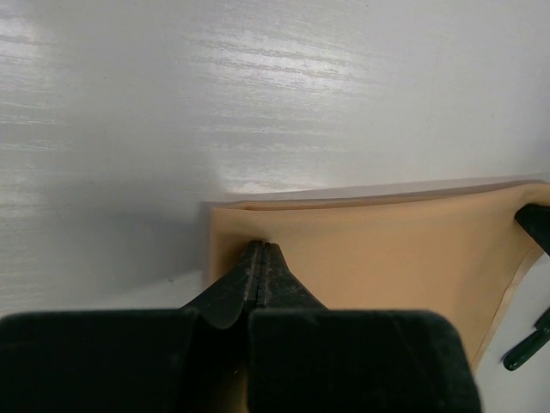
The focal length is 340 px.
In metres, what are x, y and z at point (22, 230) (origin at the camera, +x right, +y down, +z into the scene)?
(-0.084, 0.006, 0.109)

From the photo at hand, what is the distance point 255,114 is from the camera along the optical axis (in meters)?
0.126

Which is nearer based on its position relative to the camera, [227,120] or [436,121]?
[227,120]

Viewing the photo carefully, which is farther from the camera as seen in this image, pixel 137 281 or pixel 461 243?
pixel 461 243

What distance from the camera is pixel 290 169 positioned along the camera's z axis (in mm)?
142

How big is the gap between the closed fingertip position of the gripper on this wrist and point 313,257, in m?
0.030

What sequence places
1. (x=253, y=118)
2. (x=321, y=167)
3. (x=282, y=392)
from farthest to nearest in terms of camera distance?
(x=321, y=167) → (x=253, y=118) → (x=282, y=392)

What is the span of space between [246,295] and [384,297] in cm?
14.6

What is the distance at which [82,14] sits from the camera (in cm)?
9.4

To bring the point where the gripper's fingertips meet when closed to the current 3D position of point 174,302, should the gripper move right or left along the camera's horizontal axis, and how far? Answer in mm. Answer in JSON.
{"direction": "left", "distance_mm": 39}

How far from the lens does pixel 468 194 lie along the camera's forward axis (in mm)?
200

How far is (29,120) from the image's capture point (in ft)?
0.323

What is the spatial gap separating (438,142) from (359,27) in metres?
0.076

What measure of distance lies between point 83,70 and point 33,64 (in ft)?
0.040

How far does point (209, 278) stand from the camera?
0.148 metres

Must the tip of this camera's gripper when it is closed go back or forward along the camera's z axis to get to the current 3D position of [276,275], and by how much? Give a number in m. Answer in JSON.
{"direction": "back", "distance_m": 0.049}

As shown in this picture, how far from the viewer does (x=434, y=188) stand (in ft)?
0.610

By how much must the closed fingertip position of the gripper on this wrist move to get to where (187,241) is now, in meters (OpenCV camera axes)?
(-0.031, -0.004, -0.013)

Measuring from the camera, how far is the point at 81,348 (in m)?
0.032

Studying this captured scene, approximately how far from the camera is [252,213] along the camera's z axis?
5.49 inches

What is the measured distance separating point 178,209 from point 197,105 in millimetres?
40

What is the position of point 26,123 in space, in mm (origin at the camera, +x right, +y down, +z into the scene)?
(-74, -26, 98)

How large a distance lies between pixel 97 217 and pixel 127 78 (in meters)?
0.048

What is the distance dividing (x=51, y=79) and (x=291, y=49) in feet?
0.256

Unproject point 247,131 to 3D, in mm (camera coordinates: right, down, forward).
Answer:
(-11, -30, 128)

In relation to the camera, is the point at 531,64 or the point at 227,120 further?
the point at 531,64

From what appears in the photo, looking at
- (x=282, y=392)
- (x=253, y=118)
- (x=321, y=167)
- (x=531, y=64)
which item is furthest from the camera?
(x=531, y=64)
